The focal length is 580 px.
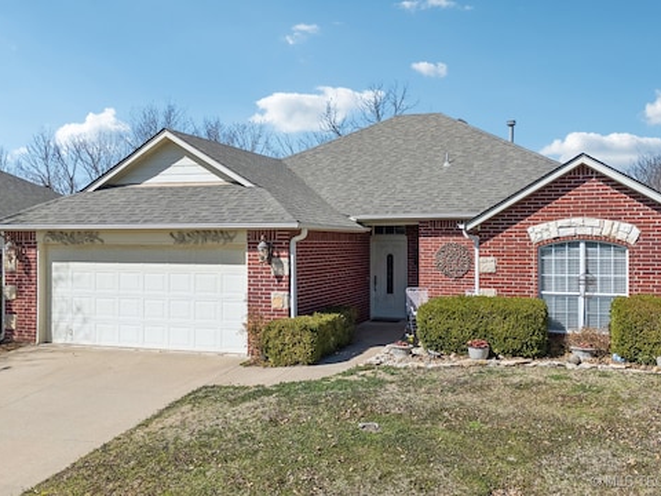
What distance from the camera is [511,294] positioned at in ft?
36.2

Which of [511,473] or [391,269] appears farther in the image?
[391,269]

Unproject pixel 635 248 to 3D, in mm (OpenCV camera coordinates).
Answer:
(5491, 12, 10122)

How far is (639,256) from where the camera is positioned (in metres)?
10.1

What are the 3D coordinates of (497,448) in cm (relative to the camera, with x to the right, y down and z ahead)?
(173, 207, 588)

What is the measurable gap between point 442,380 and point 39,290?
907 cm

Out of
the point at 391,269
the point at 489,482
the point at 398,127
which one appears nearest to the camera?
the point at 489,482

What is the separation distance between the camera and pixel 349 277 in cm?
1402

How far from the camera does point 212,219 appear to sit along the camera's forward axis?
37.1 feet

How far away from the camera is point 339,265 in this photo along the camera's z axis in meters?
13.4

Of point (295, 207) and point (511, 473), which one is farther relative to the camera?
point (295, 207)

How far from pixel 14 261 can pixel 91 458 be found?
26.8 feet

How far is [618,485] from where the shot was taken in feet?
16.3

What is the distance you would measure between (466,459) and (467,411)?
1.53 meters

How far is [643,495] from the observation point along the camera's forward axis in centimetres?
478

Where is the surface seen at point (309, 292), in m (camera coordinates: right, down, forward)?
(-0.42, 0.90, 11.69)

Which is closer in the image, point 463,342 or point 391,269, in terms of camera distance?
point 463,342

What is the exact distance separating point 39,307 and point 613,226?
11.8m

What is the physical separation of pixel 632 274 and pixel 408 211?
498 centimetres

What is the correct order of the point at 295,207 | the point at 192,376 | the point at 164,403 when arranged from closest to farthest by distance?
1. the point at 164,403
2. the point at 192,376
3. the point at 295,207

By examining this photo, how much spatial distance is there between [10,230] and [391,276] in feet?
29.4

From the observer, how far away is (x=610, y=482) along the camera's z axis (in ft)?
16.5

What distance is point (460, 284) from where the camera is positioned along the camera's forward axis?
1244 centimetres
